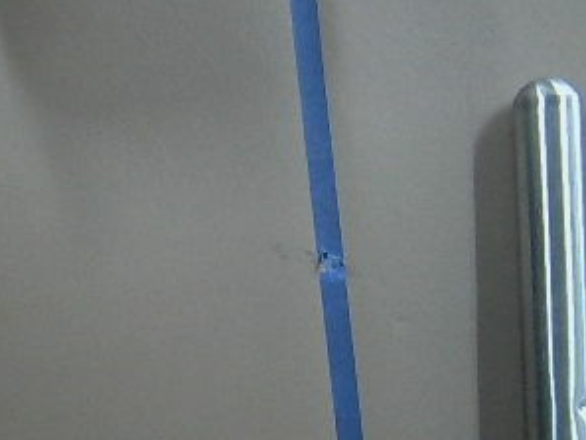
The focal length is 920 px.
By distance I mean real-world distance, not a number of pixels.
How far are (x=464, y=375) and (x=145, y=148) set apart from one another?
0.490ft

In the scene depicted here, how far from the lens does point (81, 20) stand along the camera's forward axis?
0.348 m

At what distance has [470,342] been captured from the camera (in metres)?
0.357

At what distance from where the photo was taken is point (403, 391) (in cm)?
35.4

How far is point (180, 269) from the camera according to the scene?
34.7 cm

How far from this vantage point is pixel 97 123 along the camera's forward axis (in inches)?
13.64

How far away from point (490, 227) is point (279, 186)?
0.081 m

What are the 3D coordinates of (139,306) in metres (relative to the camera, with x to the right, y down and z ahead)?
(-0.058, 0.033, 0.345)

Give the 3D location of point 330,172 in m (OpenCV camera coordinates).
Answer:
(0.014, -0.018, 0.355)

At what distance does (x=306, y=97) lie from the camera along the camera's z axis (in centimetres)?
35.5

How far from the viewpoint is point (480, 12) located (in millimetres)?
363

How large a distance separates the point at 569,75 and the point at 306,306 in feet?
0.431

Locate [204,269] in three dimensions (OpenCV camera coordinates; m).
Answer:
(-0.034, 0.019, 0.348)

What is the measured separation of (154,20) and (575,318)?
19.1cm

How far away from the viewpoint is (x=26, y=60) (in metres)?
0.345

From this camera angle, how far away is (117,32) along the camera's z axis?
0.349 meters

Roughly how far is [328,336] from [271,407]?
0.035m
